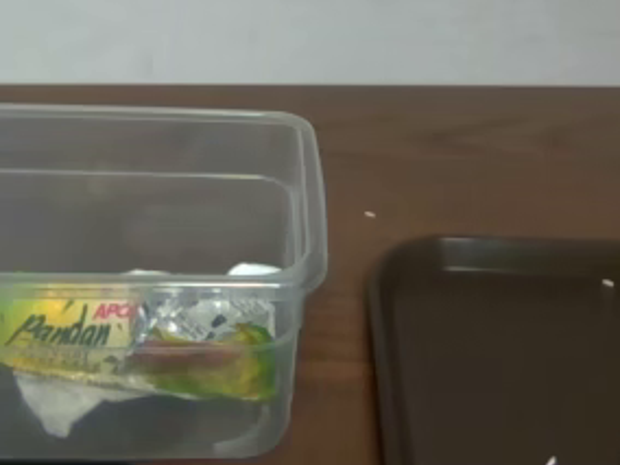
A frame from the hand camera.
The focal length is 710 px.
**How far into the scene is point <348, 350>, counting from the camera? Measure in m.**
0.347 m

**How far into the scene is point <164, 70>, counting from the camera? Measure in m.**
0.595 m

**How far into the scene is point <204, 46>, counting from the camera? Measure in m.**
0.587 m

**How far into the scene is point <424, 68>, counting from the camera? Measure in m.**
0.616 m

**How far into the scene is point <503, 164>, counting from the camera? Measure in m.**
0.509 m

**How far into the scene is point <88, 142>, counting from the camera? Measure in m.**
0.335 m

